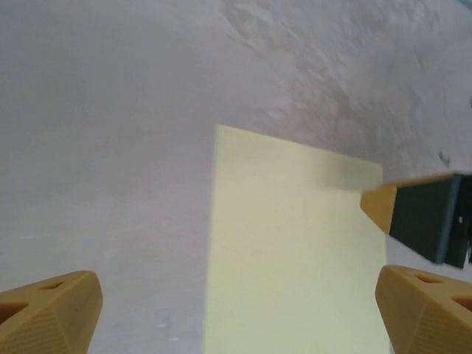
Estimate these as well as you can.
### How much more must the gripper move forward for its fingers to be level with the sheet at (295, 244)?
Still 4.5 in.

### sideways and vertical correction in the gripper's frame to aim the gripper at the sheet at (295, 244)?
Move 1.9 in to the right and 3.2 in down.

